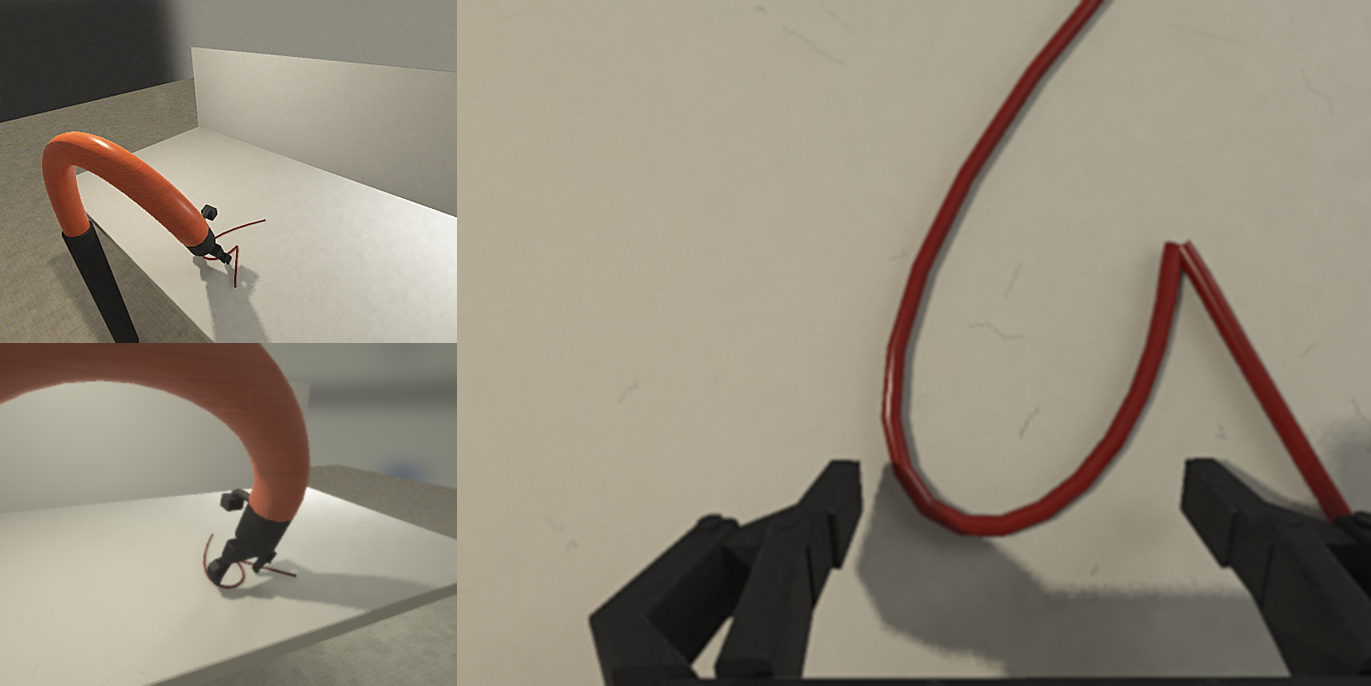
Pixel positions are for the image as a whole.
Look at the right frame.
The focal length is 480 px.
Guess how far point (1367, 228) is from the lens.
(1) 73 mm
(2) 126 mm
=> (2)
Depth estimate for point (1255, 654), please.
(1) 61 mm
(2) 114 mm
=> (2)
From the camera, how far is point (1079, 205)?
(1) 144 mm
(2) 95 mm
=> (1)
What's the 3D distance point (1079, 205) to point (1063, 330)?
(1) 18 mm
(2) 40 mm
(3) 4 mm
(4) 8 mm
=> (2)
Determine whether point (972, 363) is positioned at a distance of less than 80 mm from the camera.
(1) Yes
(2) No
=> (2)
Determine whether point (1019, 30) or point (1063, 330) is closer to the camera.
(1) point (1063, 330)
(2) point (1019, 30)
=> (1)
how far away is point (580, 500) from the camera in this shot
(1) 254 mm
(2) 98 mm
(3) 158 mm
(4) 61 mm
=> (3)
